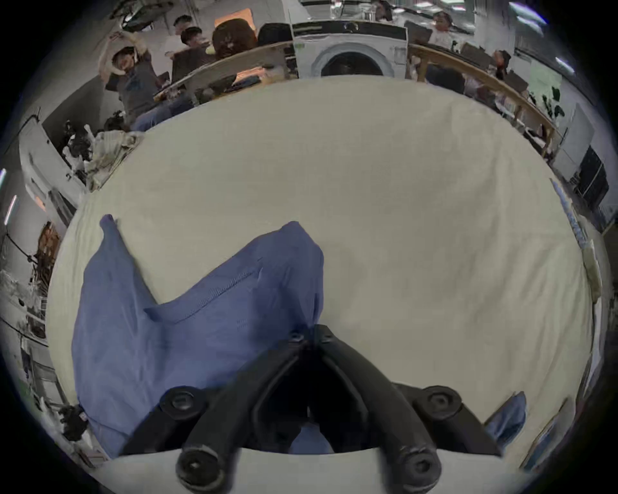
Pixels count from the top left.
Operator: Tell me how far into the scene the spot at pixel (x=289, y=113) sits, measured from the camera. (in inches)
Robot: 10.5 inches
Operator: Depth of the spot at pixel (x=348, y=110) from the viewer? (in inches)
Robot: 9.5 inches
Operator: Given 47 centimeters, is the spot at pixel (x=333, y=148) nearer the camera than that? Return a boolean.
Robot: True
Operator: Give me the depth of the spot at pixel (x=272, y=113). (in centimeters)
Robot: 28.4 centimeters
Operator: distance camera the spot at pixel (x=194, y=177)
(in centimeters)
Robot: 22.9 centimeters
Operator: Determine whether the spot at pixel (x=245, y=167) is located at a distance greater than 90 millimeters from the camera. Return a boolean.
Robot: True
